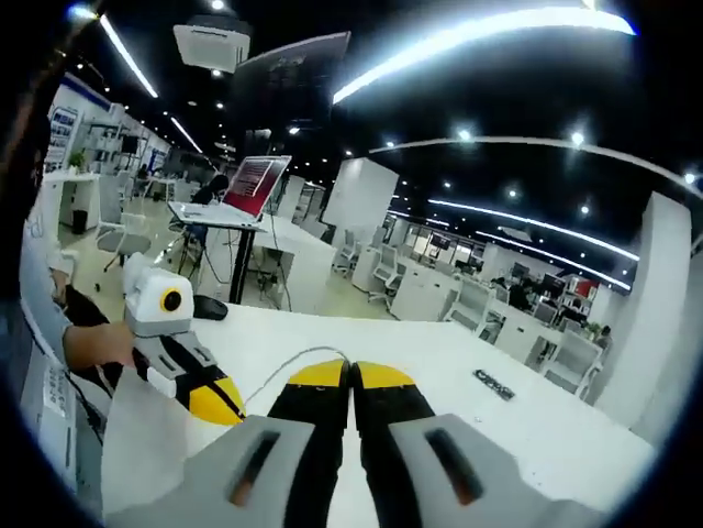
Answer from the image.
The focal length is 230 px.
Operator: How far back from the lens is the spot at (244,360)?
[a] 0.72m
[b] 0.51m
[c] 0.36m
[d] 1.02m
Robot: c
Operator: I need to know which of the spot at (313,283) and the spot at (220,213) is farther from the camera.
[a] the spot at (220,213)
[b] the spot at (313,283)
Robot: b
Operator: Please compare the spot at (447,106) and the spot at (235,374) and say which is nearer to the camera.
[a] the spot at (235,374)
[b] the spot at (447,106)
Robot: a
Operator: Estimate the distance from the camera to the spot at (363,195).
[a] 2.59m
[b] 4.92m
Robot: b
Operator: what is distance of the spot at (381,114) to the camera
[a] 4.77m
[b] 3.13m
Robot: b
